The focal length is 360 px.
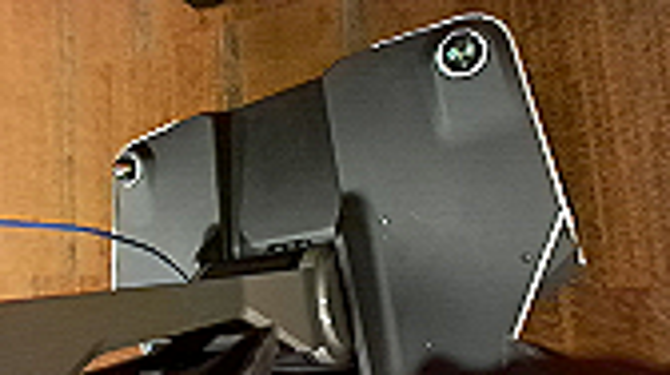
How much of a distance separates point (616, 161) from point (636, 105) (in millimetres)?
93

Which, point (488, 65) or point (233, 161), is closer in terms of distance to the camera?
point (488, 65)

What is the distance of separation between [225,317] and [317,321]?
10.8 cm

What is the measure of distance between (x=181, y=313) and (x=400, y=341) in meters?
0.242

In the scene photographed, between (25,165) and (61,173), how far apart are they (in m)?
0.182

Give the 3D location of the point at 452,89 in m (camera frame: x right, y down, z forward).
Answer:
(0.133, -0.110, 0.404)

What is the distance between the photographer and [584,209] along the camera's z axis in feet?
1.976

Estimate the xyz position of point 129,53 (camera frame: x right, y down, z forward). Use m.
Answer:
(-0.568, -0.372, 1.000)

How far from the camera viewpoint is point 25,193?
1.172 m

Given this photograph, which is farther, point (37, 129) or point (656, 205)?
point (37, 129)

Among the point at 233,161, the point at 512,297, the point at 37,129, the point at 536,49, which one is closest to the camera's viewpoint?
the point at 512,297

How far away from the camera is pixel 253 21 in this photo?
2.781 ft

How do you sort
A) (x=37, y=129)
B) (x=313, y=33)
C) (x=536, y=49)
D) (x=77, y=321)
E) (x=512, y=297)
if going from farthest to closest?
(x=37, y=129), (x=313, y=33), (x=536, y=49), (x=512, y=297), (x=77, y=321)

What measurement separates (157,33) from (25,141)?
63.2cm

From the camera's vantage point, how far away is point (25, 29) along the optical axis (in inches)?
46.25

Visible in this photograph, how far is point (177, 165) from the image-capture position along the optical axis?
1.851ft

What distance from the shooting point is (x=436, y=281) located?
382mm

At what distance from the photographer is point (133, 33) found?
3.261 ft

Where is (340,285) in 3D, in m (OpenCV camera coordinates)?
(0.007, 0.105, 0.385)

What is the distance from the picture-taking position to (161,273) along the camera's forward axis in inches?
21.69

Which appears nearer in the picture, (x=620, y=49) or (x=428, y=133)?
(x=428, y=133)

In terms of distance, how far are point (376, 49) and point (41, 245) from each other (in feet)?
4.086

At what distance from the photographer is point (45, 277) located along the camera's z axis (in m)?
1.116
